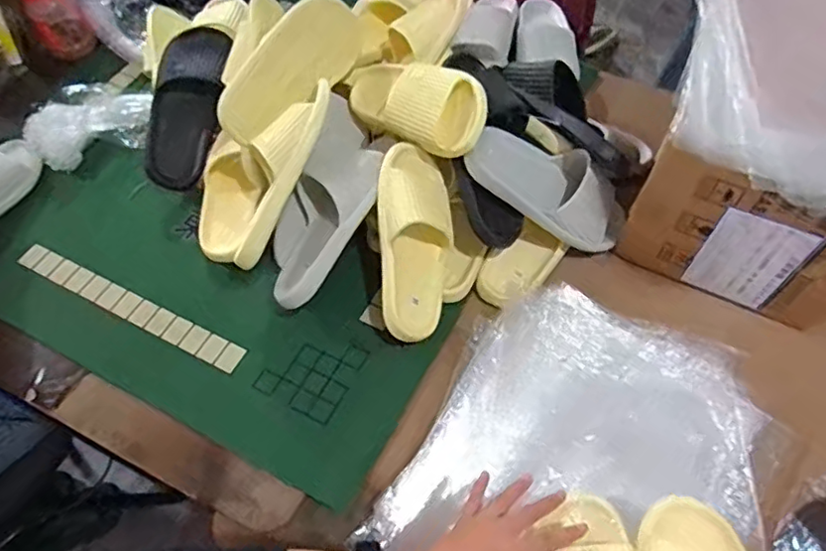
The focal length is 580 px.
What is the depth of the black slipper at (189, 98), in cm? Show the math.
Edges: (201, 26), (172, 190)
Actual size across the view ≈ 26.4 cm
Size in the image = √((201 − 172)² + (190 − 26)²) = 167 px
Depth = focal length × actual size / size in the image = 580 × 26.4 / 167 = 91.7 cm
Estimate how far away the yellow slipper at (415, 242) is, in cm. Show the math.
Edges: (407, 142), (419, 342)
Actual size across the view ≈ 26.2 cm
Size in the image = √((419 − 407)² + (342 − 142)²) = 200 px
Depth = focal length × actual size / size in the image = 580 × 26.2 / 200 = 76.0 cm
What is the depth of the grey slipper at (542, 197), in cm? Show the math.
Edges: (480, 134), (619, 228)
Actual size across the view ≈ 22.7 cm
Size in the image = √((619 − 480)² + (228 − 134)²) = 168 px
Depth = focal length × actual size / size in the image = 580 × 22.7 / 168 = 78.4 cm
